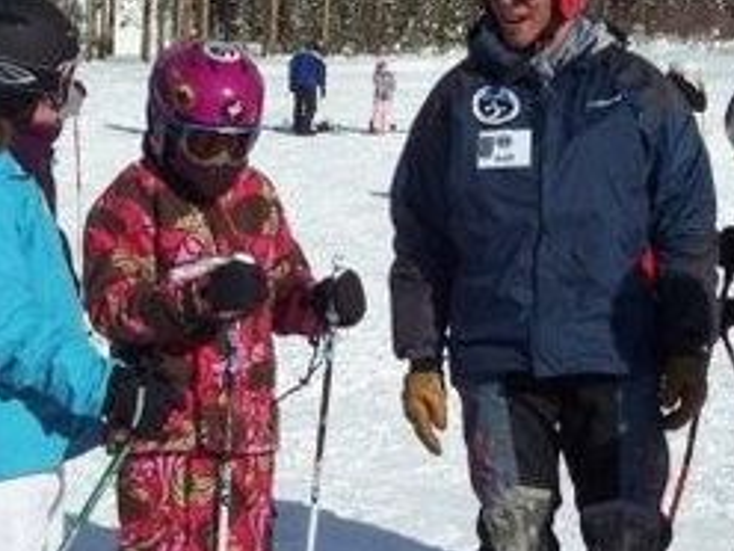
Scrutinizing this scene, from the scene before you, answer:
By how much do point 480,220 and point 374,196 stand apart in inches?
567

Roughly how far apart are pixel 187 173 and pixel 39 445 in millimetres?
782

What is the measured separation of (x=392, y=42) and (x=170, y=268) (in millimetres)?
48918

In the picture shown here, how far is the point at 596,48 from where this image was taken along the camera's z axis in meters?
4.22

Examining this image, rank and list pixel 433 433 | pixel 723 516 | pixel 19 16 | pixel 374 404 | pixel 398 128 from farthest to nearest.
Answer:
1. pixel 398 128
2. pixel 374 404
3. pixel 723 516
4. pixel 433 433
5. pixel 19 16

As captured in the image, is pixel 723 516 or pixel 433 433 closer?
pixel 433 433

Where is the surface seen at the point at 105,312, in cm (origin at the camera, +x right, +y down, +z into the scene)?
(-61, 9, 404)

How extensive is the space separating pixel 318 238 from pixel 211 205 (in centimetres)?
1118

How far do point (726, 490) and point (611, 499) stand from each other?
3.55 metres

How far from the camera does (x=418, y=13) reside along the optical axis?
53473 millimetres

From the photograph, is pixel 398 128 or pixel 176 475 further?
pixel 398 128

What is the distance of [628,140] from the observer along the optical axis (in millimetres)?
4150

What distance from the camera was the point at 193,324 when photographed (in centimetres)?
388

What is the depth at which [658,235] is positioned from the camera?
13.9ft

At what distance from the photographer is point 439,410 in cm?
432

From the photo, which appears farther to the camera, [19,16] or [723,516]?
[723,516]

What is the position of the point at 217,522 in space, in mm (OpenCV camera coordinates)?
(-362, 599, 4196)

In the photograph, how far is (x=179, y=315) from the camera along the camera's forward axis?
3887 mm

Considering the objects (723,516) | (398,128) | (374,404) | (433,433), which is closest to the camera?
(433,433)

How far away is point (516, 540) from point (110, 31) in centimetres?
4702

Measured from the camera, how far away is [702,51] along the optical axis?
6201 cm

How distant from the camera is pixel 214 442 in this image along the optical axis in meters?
4.21

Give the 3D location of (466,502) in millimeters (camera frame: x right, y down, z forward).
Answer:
(420, 956, 7290)
